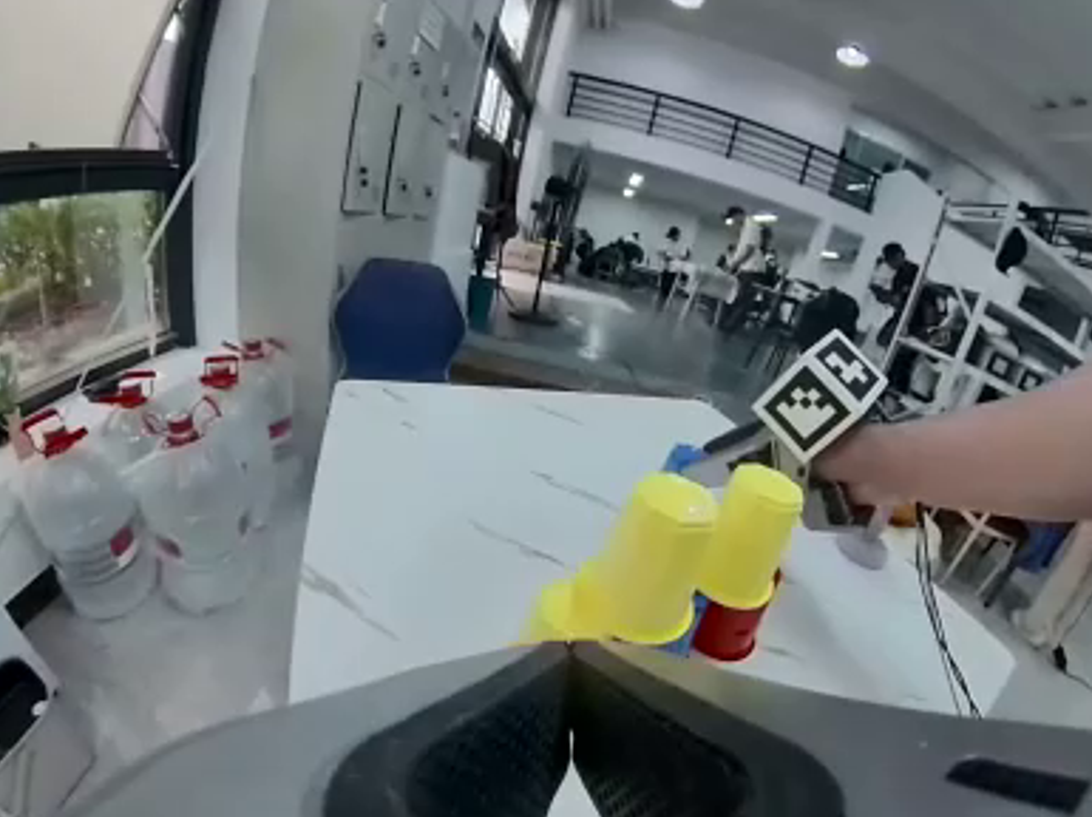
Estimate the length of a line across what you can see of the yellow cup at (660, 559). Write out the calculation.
Real size ≈ 4.9 cm
Edge pixels: (608, 547), (699, 569)
Size in the image = √((699 − 608)² + (569 − 547)²) = 94 px
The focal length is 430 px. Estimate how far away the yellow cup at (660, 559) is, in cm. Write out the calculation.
Distance from the camera = focal length × real size ÷ size in the image = 430 × 4.9 ÷ 94 = 22.4 cm
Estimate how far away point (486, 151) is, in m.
3.249
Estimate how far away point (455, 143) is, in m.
1.925
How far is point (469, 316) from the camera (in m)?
3.091
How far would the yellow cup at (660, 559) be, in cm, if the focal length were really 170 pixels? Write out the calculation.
Distance from the camera = focal length × real size ÷ size in the image = 170 × 4.9 ÷ 94 = 8.9 cm
